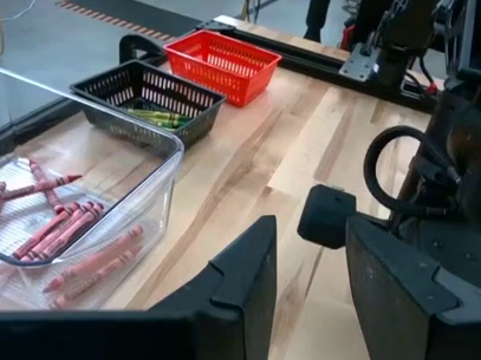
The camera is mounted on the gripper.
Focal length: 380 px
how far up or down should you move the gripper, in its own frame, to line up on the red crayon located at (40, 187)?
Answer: Down: 0.093 m
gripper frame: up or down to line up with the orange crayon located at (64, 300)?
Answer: Down
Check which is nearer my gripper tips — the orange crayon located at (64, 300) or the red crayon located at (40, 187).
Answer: The orange crayon
